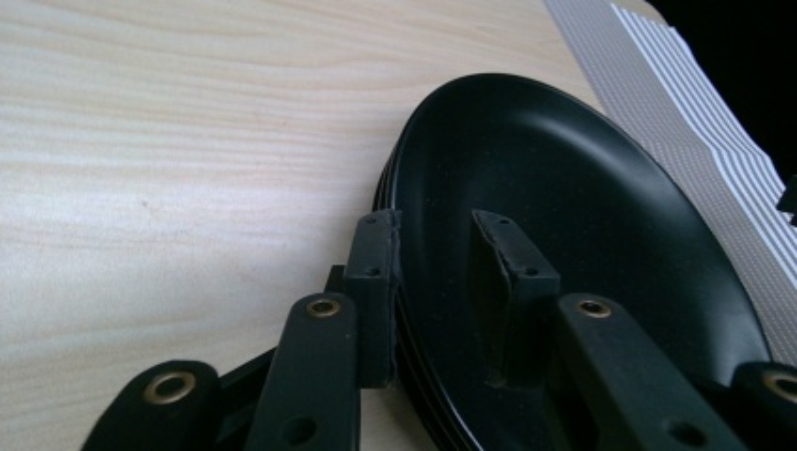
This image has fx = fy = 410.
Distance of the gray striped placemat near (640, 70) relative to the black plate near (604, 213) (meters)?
0.309 m
